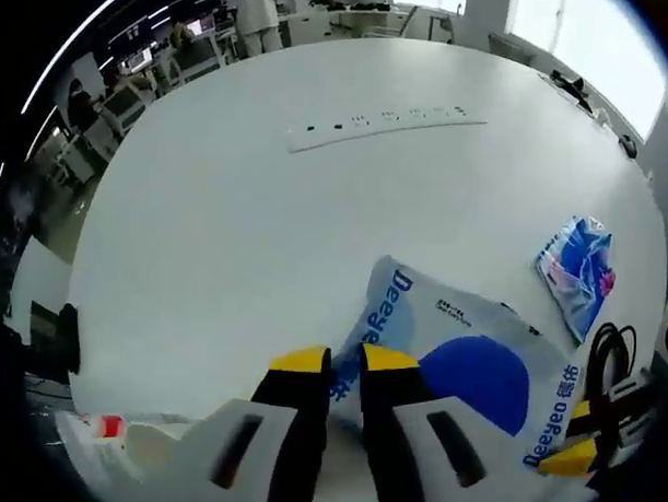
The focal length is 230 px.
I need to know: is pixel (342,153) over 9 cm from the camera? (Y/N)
Y.
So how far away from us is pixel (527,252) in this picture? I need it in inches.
Roughly 6.2 in.
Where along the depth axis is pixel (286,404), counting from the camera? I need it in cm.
Estimated at 6.7 cm.
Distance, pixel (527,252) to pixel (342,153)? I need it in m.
It comes to 0.209 m.
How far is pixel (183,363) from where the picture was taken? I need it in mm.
The camera is 140 mm from pixel (183,363).
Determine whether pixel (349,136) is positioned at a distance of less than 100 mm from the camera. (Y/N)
N.
